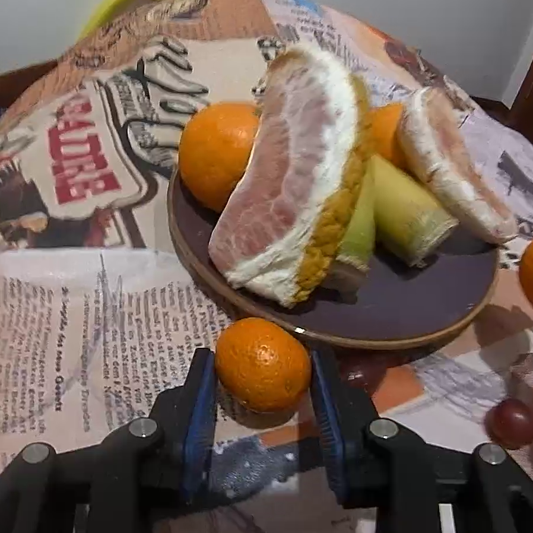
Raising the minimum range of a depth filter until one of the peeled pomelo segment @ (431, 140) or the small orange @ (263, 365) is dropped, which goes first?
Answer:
The small orange.
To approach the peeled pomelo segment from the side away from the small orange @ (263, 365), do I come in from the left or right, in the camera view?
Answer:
Right.
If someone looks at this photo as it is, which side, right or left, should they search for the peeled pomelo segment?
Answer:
Right.
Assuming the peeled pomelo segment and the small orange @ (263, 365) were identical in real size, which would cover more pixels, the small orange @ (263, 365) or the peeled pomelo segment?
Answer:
The small orange.
